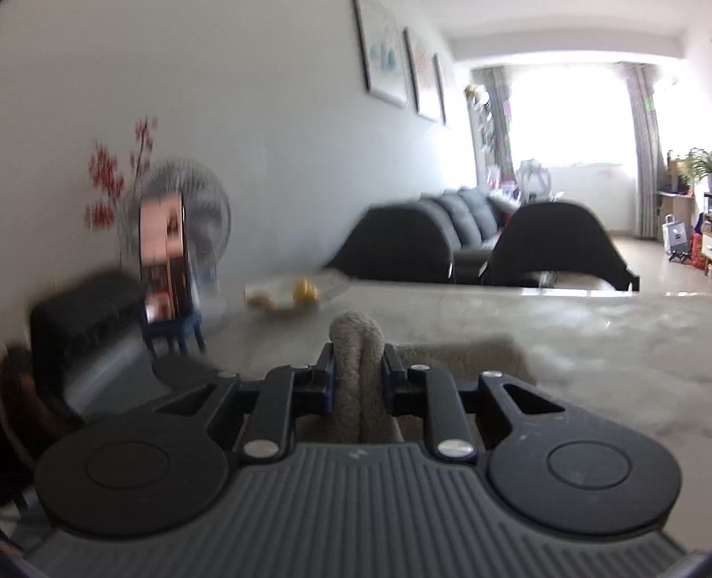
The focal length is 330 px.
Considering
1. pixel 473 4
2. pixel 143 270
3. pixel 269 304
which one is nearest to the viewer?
pixel 143 270

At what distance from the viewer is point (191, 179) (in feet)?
1.36

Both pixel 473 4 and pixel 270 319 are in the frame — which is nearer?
pixel 270 319

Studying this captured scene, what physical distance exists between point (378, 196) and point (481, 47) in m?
2.88

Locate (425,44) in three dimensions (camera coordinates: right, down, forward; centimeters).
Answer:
(56.2, -194.3, 223.6)

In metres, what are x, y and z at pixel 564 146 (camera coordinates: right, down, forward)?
(2.713, -1.715, 3.495)

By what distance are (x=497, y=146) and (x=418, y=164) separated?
257.2 centimetres

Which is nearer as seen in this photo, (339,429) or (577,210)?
(339,429)

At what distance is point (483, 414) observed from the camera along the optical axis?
0.08 m

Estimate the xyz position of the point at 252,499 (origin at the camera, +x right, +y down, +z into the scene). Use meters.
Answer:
(-0.017, 0.036, 0.042)

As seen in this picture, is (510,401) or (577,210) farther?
(577,210)

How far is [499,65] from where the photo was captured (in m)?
3.51

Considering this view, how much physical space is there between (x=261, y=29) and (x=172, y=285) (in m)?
0.99

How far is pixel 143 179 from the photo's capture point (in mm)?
386

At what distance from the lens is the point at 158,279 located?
343 millimetres

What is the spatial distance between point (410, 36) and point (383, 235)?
1.85 metres

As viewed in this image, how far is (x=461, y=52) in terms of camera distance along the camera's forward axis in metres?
3.04

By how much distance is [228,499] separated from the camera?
41 mm

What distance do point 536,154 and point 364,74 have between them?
3.31 meters

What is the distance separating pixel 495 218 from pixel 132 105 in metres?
2.98

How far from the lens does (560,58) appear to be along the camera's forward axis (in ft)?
8.93

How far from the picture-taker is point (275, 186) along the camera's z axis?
102.6cm

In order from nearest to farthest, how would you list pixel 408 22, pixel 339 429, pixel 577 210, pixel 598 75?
1. pixel 339 429
2. pixel 577 210
3. pixel 408 22
4. pixel 598 75
